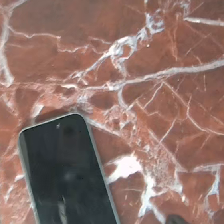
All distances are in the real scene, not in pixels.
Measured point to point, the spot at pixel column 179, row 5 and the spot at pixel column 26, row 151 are 21.5 centimeters apart.
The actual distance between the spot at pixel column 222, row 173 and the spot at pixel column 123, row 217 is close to 10.0 centimeters.
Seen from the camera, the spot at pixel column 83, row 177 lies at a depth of 26.6 centimeters.
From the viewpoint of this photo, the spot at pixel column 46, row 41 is 27.8 centimeters away.
